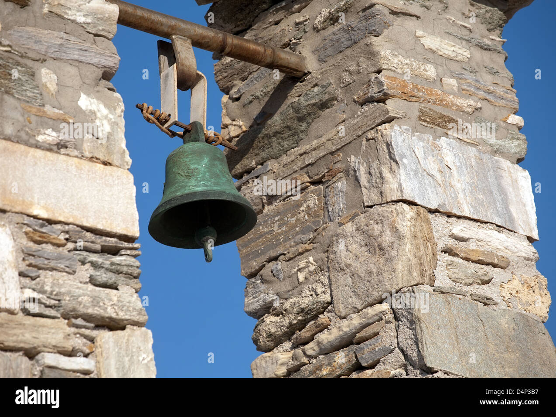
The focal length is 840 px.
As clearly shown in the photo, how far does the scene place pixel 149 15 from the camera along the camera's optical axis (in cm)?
382

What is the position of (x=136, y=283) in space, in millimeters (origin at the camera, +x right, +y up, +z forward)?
(-461, -245, 2734)

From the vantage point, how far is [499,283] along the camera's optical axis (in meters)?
3.83

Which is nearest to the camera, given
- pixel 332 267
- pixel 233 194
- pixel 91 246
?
pixel 91 246

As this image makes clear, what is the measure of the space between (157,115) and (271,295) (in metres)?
1.25

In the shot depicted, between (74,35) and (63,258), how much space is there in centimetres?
89

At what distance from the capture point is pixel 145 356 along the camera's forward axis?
101 inches

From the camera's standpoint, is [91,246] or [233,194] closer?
[91,246]

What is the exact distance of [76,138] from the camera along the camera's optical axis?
9.25ft

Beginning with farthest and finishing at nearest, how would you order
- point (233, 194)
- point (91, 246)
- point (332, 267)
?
point (332, 267) > point (233, 194) > point (91, 246)

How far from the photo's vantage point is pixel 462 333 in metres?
3.50

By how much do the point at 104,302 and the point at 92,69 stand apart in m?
0.89

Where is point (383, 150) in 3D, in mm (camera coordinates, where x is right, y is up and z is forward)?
(482, 265, 3811)

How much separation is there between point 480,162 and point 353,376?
4.05ft

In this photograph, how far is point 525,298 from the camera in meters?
3.86

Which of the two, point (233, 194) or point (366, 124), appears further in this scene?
point (366, 124)

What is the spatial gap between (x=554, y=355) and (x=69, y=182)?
232cm

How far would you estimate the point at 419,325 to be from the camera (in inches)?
134

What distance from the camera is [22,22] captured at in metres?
2.93

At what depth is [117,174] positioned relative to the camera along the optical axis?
9.30ft

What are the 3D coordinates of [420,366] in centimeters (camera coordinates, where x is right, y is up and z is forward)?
(57, -63, 335)

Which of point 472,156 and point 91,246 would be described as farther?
point 472,156

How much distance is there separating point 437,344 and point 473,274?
51 centimetres
